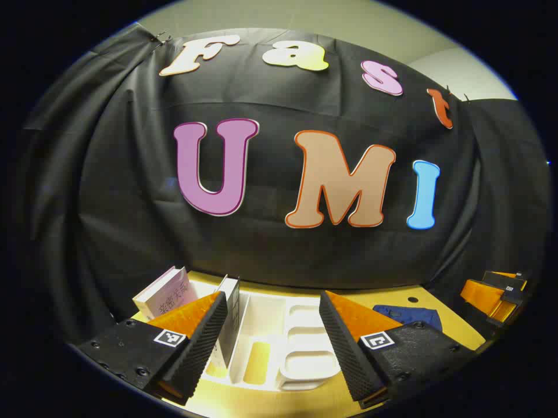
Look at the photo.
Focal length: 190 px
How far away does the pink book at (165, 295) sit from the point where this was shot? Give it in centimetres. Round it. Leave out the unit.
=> 25
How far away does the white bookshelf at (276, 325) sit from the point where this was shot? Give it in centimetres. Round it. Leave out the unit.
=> 36
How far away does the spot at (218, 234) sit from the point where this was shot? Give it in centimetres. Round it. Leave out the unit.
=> 56
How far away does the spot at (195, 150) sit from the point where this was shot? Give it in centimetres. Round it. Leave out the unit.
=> 47
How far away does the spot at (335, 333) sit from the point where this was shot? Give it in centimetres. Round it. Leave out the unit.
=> 9
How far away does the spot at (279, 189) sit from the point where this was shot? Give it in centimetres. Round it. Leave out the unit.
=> 50
